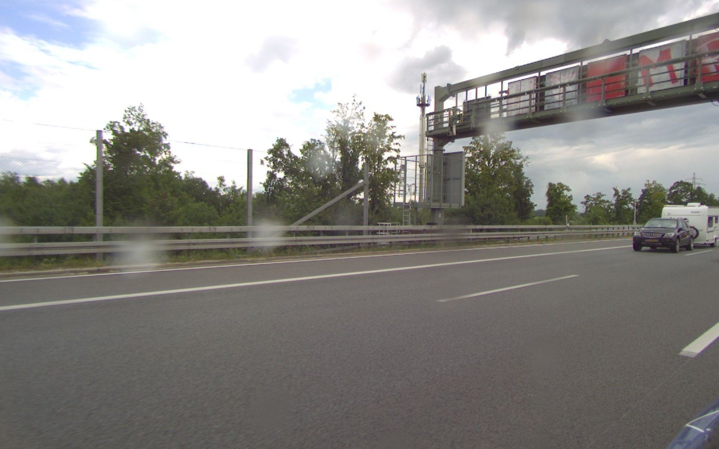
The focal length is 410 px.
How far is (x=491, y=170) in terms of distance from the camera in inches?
1934

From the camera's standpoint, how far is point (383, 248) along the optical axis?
1854cm

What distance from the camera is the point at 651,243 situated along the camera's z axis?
21.2 m

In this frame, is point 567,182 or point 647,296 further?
point 567,182

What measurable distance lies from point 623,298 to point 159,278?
9954 millimetres

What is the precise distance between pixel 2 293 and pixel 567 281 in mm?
11869

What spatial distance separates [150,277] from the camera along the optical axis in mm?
10240

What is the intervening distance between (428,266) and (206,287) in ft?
22.0

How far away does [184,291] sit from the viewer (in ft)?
27.0

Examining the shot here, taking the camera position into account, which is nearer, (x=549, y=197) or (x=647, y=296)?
(x=647, y=296)

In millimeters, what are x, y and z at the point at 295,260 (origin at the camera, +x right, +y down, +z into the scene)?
(-2192, 1200, 14391)

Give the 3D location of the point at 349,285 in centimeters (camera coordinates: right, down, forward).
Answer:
(-22, 131, 933)

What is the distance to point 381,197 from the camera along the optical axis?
38.4 m

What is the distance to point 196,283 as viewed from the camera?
30.1ft

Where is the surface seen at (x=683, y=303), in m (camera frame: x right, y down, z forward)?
(5.79, 1.36, 7.32)

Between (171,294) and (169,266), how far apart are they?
511cm

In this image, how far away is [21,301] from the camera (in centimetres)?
719

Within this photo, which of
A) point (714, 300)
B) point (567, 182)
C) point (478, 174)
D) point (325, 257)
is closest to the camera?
point (714, 300)

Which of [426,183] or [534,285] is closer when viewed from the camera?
[534,285]

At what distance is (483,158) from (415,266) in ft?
134

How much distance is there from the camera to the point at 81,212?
24134mm

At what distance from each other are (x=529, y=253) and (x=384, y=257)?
21.4ft

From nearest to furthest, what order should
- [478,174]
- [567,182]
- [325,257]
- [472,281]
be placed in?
[472,281] < [325,257] < [478,174] < [567,182]
